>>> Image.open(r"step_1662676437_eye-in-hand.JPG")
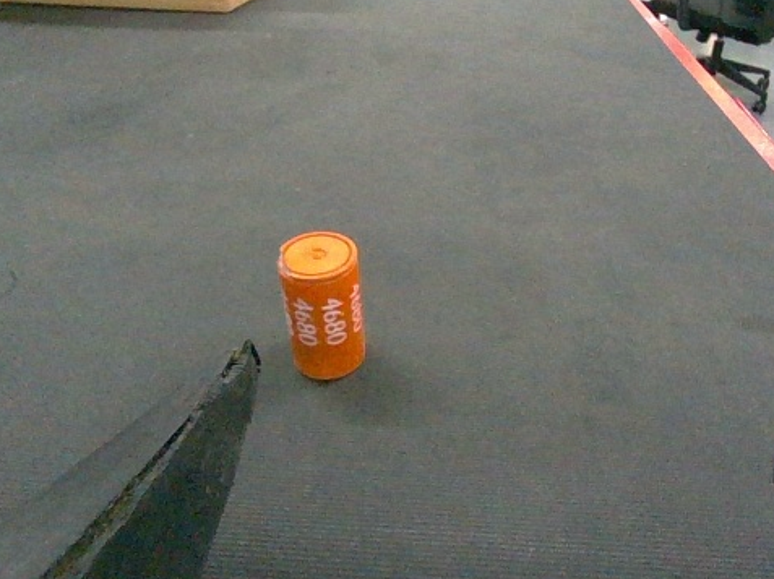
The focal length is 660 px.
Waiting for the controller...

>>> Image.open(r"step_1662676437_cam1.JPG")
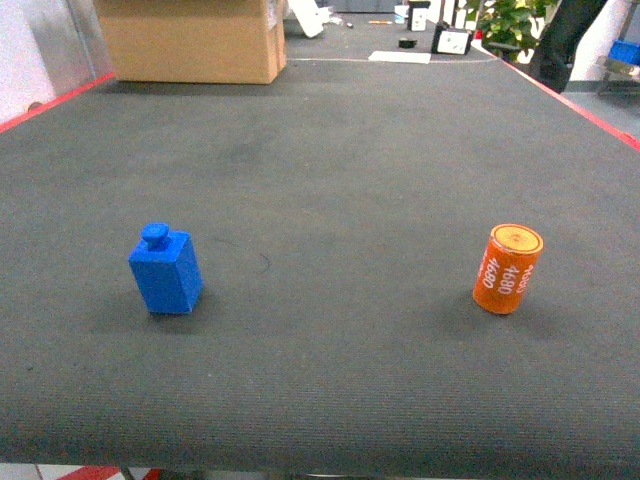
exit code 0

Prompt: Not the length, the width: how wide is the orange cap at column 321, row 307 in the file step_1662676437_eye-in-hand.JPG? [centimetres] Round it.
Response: 4

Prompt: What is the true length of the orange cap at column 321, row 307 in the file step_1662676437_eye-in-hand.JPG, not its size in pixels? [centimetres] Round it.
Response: 9

